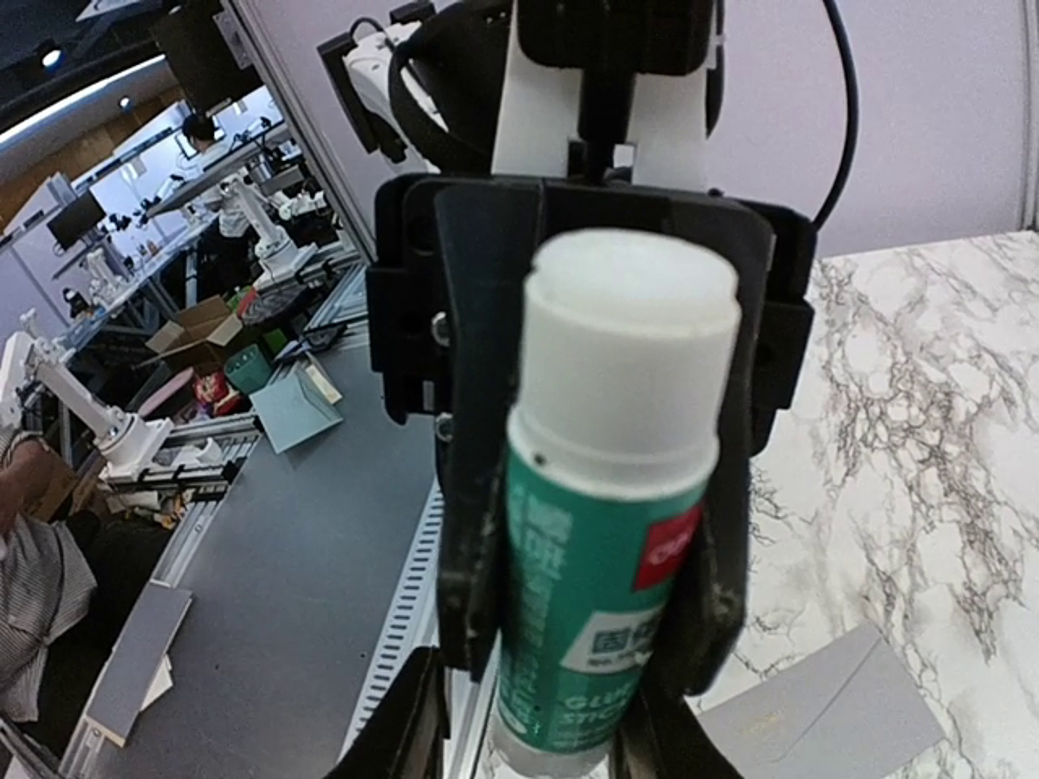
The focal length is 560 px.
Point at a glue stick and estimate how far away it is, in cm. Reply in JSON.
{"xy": [633, 312], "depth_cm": 3.9}
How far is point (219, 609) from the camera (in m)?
0.58
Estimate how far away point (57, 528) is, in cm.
81.3
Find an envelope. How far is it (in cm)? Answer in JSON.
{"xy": [846, 714], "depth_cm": 28.7}
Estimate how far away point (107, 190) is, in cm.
318.1
